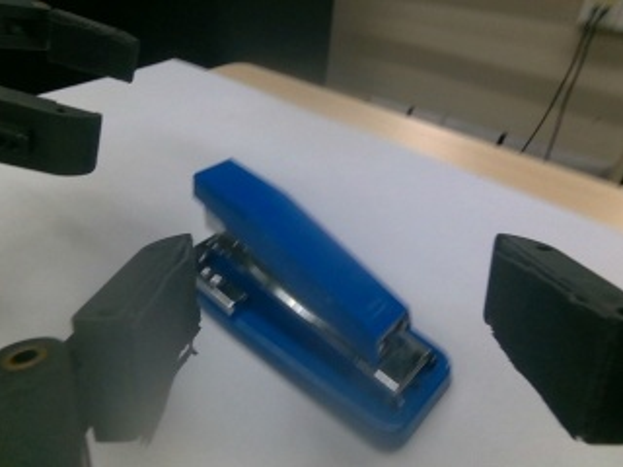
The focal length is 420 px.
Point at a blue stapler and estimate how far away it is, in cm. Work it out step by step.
Pixel: (291, 294)
Edges: (223, 232), (425, 415)
Span in the image = √((425 − 223)² + (415 − 232)²) = 273 px
Real span ≈ 11.8 cm
Distance = focal length × real span / span in the image = 420 × 11.8 / 273 = 18.2 cm
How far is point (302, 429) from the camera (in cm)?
15.9
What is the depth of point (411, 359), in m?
0.164
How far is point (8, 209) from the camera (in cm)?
27.0
